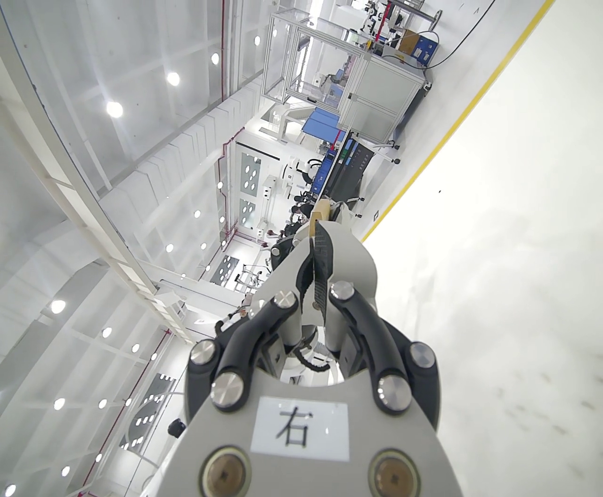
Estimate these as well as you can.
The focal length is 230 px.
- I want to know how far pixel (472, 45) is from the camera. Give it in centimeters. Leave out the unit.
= 183.5
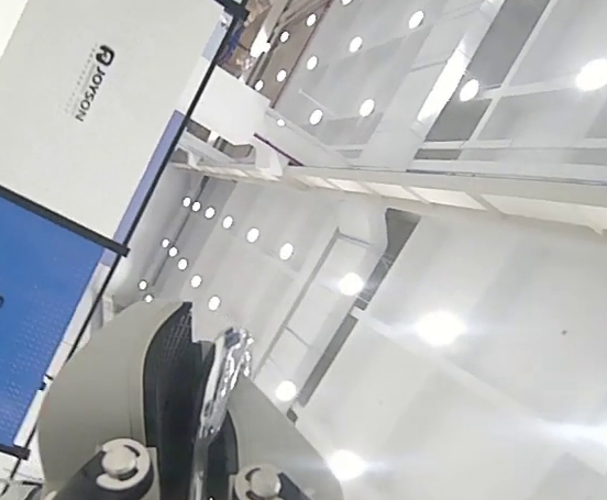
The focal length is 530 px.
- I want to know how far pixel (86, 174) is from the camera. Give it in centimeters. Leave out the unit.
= 283.9
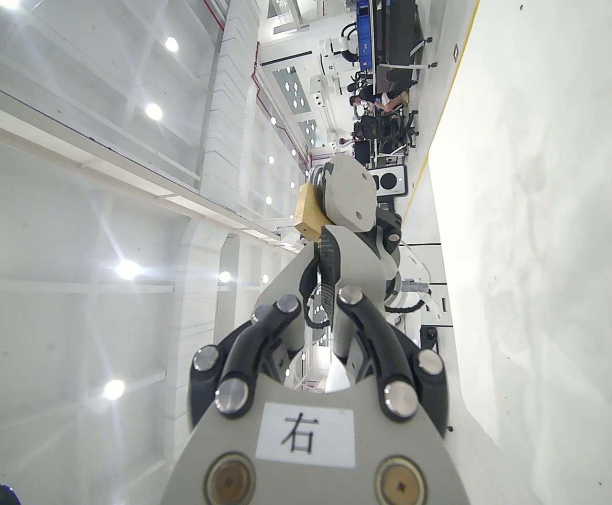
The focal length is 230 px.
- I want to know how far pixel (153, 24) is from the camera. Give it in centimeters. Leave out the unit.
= 323.3
